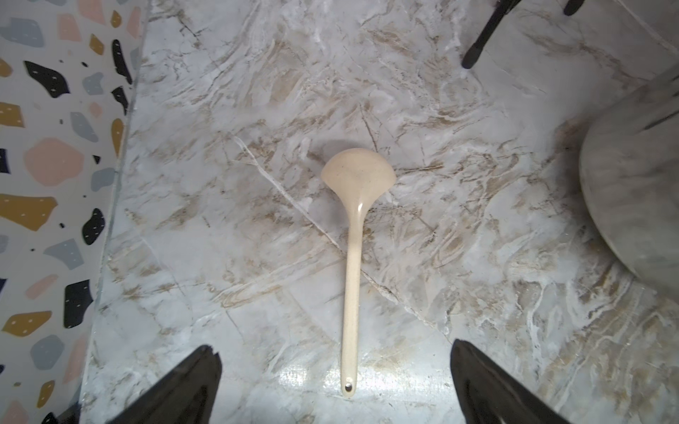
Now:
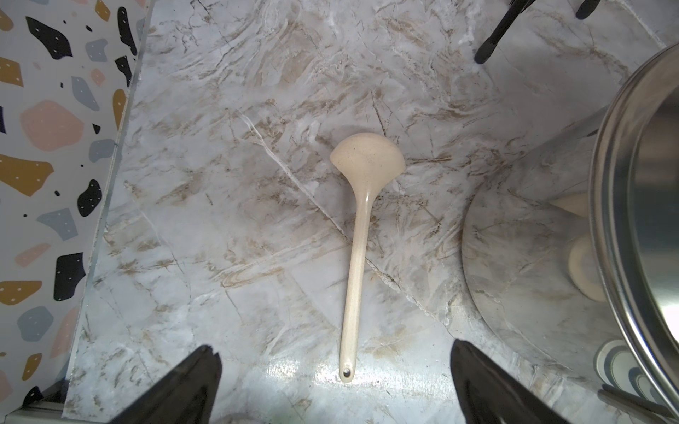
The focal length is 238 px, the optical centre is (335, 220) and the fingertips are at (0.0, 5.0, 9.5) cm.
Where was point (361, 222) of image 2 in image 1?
[353, 237]
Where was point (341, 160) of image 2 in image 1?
[330, 178]
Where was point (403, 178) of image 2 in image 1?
[396, 189]
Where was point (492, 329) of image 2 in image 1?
[492, 335]
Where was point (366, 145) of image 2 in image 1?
[355, 162]
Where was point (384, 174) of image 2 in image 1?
[374, 189]
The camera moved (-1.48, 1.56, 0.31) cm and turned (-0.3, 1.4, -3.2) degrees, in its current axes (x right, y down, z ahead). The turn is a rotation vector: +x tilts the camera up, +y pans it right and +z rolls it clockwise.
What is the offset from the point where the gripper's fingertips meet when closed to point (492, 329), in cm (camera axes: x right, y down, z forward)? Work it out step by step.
Match in image 1: (492, 335)
Lens distortion: small
With the camera's turn undone = (492, 335) rotated by (0.3, -1.4, 3.2) degrees = (477, 340)
Shift in x = 477 - 492 = -15 px
Pixels from centre = 477 - 335 = 142 px
Depth = (focal length * move right - pixels from centre * move ahead) / shift = (238 * (-1.48) - 142 * 0.31) / (-15) = (-352.24 - 44.02) / (-15) = -396.26 / (-15) = 26.4 cm
Right of the camera ≈ 17.5 cm
Down from the camera ≈ 11.3 cm
Offset = (right, down, depth) - fingertips = (17.5, 11.3, 26.4) - (0.0, 5.0, 9.5) = (17.5, 6.3, 16.9) cm
Would closing now pinch that exact spot? no
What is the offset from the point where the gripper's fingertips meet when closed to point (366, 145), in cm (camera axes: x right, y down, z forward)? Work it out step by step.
Match in image 1: (355, 162)
Lens distortion: small, but non-square pixels can throw off triangulation
Depth by eye ≈ 24.9 cm
Right of the camera ≈ 3.3 cm
Down from the camera ≈ -7.4 cm
Offset = (right, down, depth) - fingertips = (3.3, -7.4, 24.9) - (0.0, 5.0, 9.5) = (3.3, -12.4, 15.4) cm
Would closing now pinch that exact spot? no
